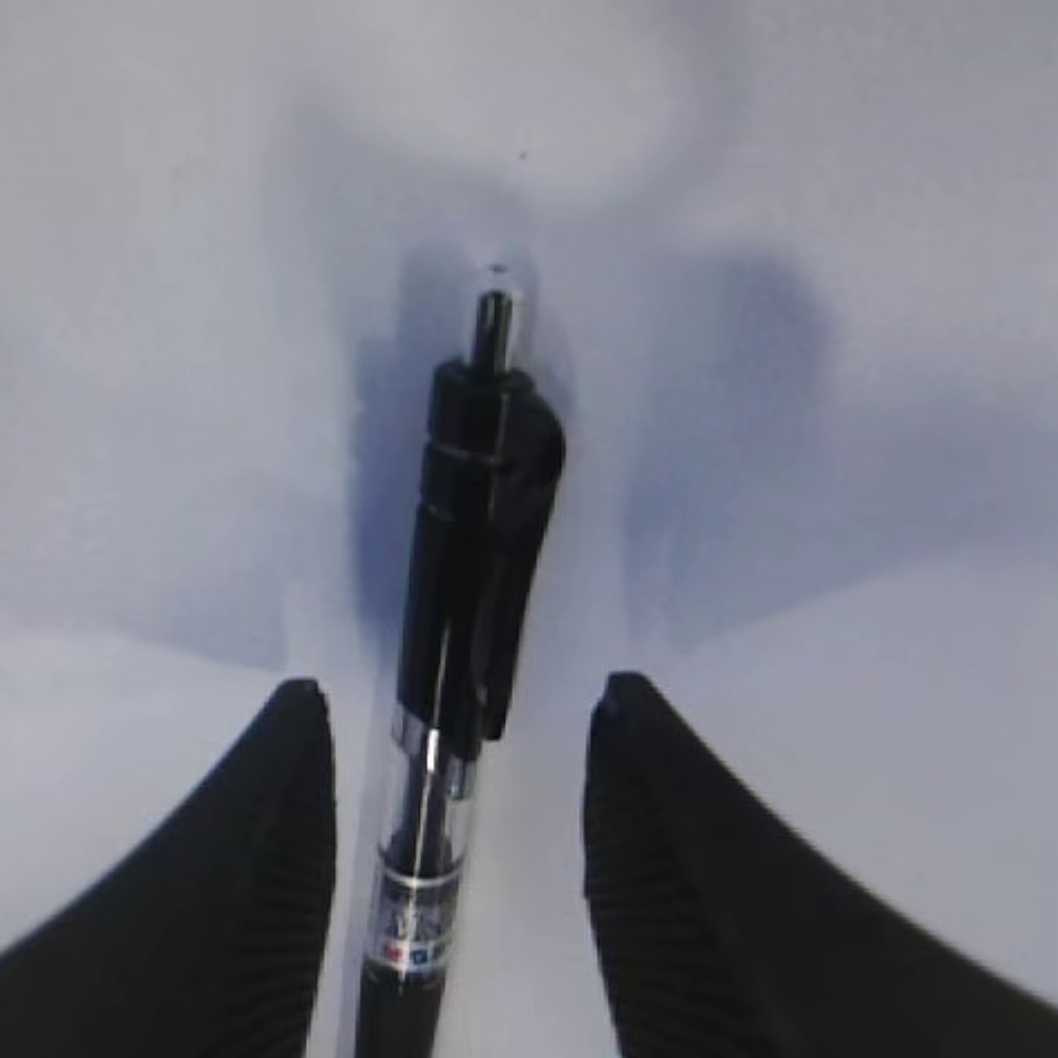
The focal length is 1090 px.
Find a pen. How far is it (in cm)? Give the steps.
Position in the image: (455, 725)
Edges: (399, 668), (514, 683)
Size in the image = sqrt((514 - 399)^2 + (683 - 668)^2) = 116 px
Physical size: about 1.5 cm
Depth = focal length * physical size / size in the image = 1090 * 1.5 / 116 = 14.1 cm
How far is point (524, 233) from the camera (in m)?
0.12
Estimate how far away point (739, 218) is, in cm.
12.0
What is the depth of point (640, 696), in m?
0.11
